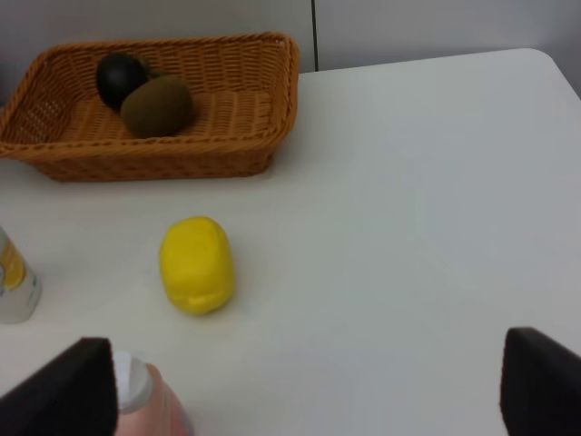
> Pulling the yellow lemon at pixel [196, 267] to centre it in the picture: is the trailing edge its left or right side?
left
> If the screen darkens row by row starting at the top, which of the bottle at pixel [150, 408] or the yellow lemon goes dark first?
the yellow lemon
